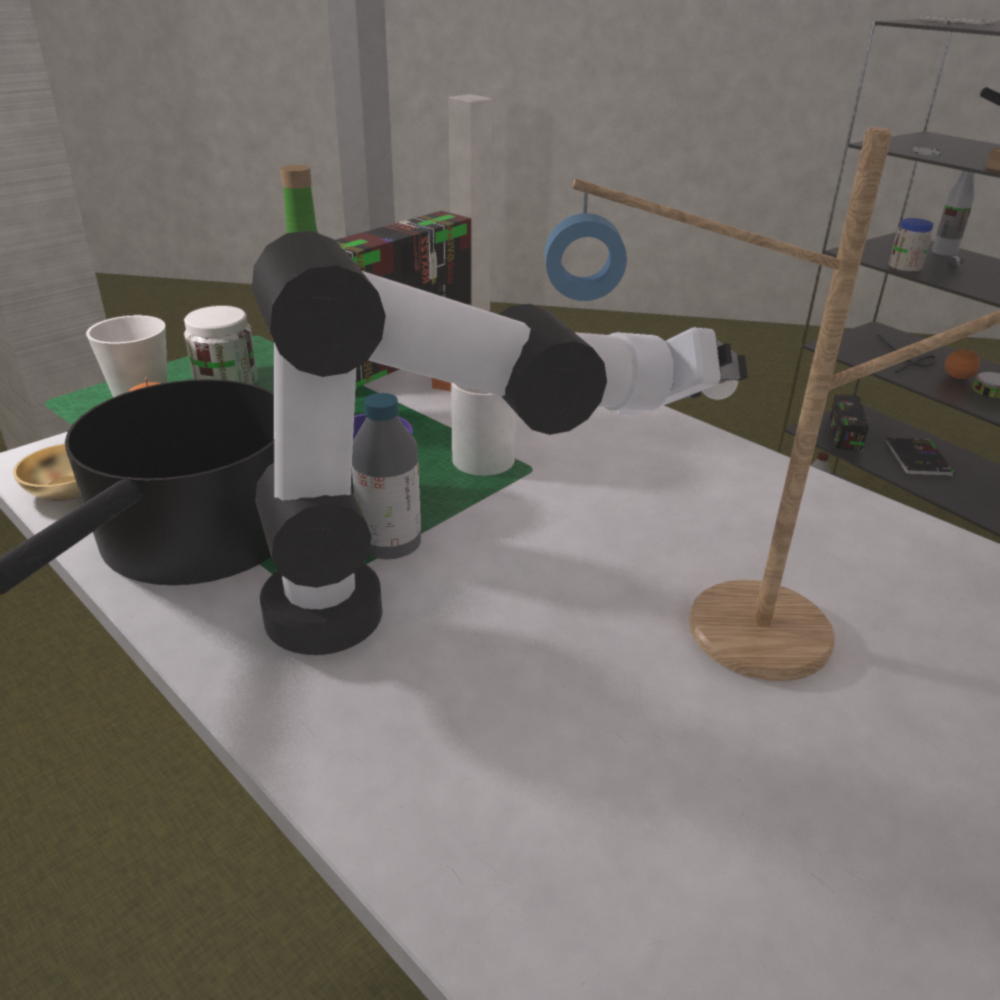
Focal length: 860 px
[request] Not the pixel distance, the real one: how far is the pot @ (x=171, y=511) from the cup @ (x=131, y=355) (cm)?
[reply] 37.3 centimeters
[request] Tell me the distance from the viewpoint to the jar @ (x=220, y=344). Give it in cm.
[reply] 107.5 centimeters
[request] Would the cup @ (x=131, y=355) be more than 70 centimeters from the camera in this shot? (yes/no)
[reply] yes
